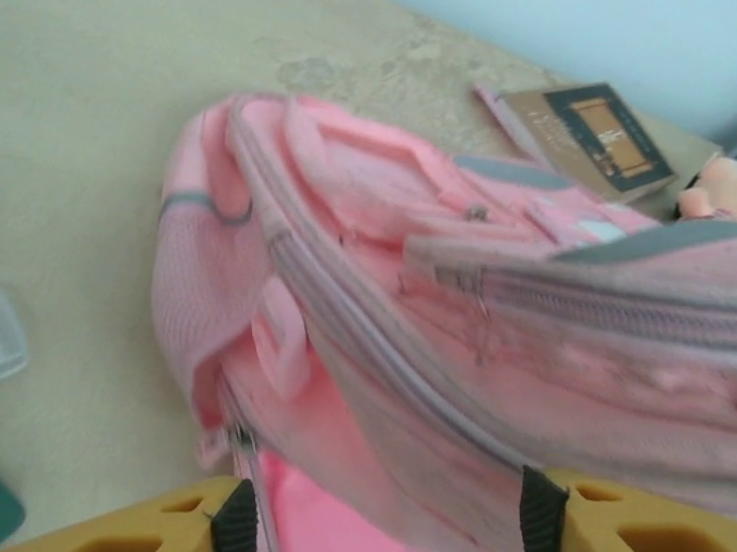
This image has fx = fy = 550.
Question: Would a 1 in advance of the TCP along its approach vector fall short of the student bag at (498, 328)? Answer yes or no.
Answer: yes

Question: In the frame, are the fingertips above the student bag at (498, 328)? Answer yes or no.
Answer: no

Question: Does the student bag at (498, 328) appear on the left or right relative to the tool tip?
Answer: right

